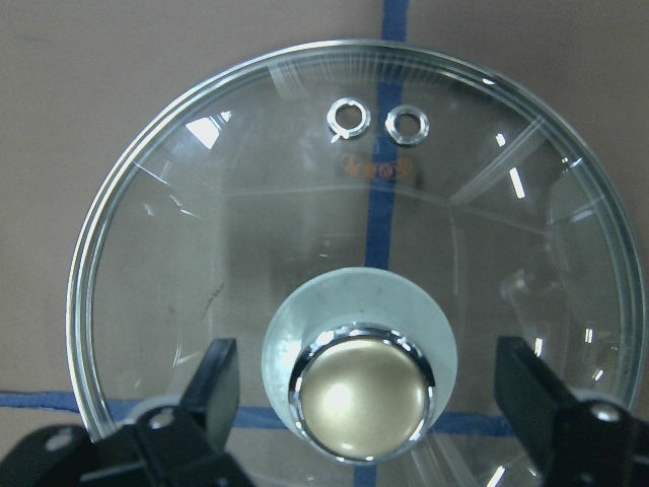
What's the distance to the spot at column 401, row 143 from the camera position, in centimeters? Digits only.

19.8

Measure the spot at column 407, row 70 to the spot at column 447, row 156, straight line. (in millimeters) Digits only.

39

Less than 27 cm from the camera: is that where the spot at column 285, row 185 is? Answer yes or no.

yes

